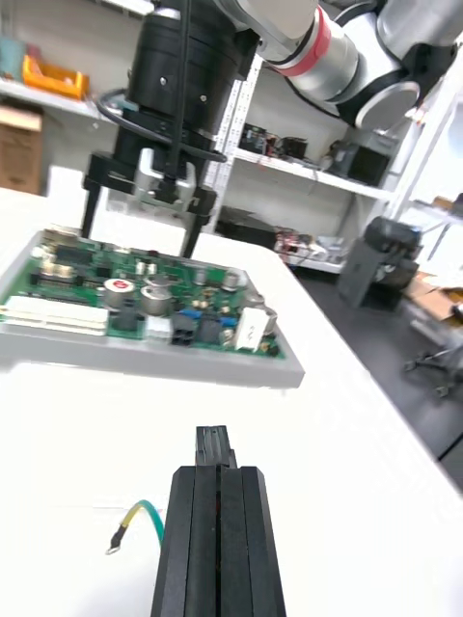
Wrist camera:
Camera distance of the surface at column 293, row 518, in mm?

Maybe 323 mm.

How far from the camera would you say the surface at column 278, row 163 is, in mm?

Estimated at 2518 mm.

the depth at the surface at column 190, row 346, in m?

Roughly 0.24 m from the viewpoint.

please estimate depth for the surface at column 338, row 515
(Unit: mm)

Roughly 340 mm from the viewpoint.

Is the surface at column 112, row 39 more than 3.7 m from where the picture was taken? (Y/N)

N

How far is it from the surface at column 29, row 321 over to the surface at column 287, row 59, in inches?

It comes to 13 in.

